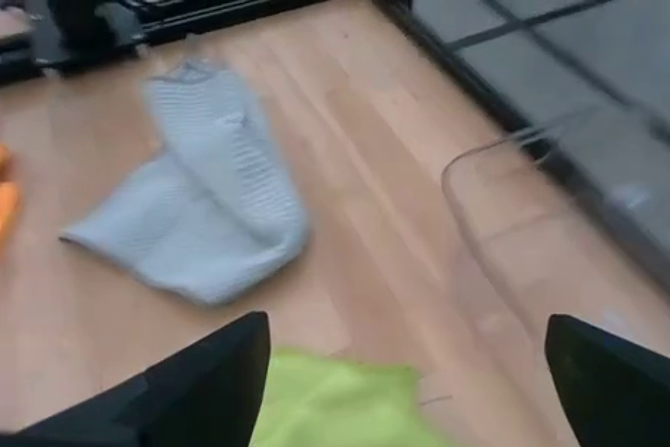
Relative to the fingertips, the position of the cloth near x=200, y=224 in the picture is higher.
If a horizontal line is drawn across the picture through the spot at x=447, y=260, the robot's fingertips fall below it.
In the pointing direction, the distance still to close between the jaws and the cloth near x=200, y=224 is 12 inches.
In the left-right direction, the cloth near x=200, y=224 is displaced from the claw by 6 inches left.
